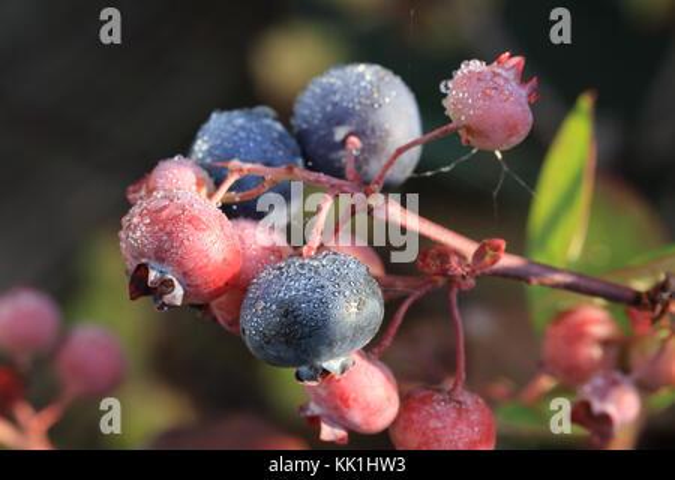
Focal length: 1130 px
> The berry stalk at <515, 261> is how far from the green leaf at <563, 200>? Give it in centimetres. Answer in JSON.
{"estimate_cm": 2.2}
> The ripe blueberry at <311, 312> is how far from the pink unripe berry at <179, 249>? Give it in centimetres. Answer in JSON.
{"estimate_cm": 1.0}
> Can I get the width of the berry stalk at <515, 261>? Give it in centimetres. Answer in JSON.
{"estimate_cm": 0.2}
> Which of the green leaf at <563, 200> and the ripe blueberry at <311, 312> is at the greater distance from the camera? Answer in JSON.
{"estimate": "green leaf"}
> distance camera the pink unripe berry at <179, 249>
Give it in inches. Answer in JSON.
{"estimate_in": 3.0}
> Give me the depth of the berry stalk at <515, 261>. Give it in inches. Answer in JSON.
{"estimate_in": 3.4}
